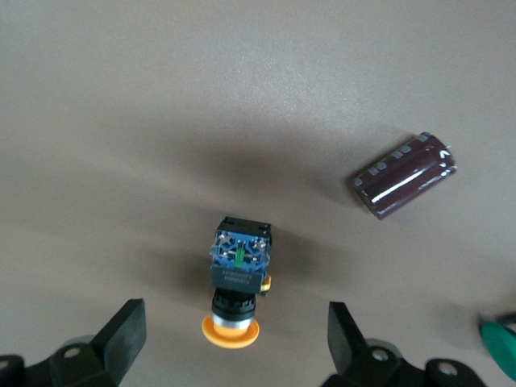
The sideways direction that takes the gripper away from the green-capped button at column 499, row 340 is left.
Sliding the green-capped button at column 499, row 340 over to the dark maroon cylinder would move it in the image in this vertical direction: up.
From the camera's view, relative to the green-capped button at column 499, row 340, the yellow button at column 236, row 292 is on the left.
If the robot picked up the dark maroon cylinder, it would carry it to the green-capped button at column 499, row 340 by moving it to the right in the frame.
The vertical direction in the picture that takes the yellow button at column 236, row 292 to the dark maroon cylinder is up.
